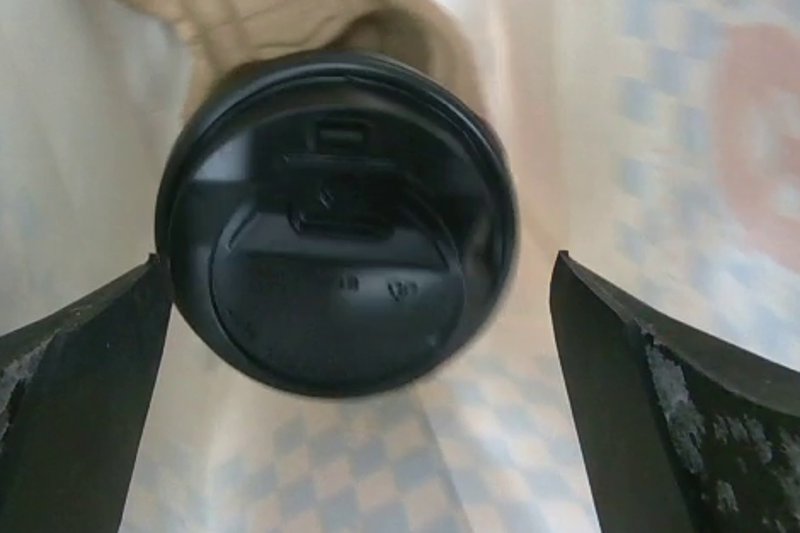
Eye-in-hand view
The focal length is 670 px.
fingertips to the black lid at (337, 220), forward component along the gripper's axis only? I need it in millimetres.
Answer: 12 mm
